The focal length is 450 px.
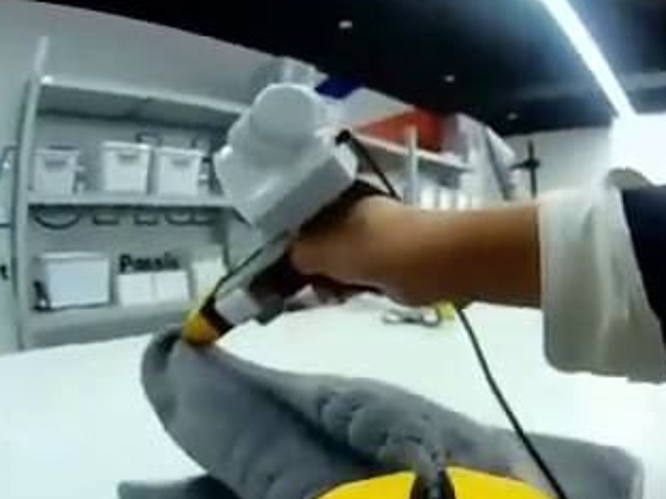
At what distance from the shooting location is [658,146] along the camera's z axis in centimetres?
462.0

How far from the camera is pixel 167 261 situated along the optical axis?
113.89 inches

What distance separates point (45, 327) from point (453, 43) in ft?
12.435

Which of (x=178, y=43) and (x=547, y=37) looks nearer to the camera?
(x=178, y=43)

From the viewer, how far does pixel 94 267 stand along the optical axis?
7.288 feet

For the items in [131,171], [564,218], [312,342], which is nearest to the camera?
[564,218]

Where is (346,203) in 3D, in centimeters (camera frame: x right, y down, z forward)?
(0.8, -2.9, 28.3)

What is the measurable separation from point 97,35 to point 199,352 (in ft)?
9.988

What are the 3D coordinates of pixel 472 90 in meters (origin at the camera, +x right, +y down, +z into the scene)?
(1.483, -1.789, 4.633)

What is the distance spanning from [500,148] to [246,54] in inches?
89.21

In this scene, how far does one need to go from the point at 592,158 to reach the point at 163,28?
530.1 cm

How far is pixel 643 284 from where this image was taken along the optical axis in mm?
174

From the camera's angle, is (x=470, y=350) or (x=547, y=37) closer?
(x=470, y=350)

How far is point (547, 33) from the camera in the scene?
3.315 metres

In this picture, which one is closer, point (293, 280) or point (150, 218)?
point (293, 280)

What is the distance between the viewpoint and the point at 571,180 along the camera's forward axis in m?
5.447

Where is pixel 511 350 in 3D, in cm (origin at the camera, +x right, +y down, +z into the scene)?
(34.1, 19.7, 81.1)

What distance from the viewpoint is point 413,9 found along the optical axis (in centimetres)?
314.6

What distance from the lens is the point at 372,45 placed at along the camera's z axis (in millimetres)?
3675

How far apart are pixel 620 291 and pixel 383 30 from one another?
375.7 centimetres

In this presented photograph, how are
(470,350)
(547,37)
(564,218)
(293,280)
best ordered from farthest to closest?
1. (547,37)
2. (470,350)
3. (293,280)
4. (564,218)

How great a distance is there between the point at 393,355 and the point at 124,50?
2852mm

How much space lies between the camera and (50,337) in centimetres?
205.9
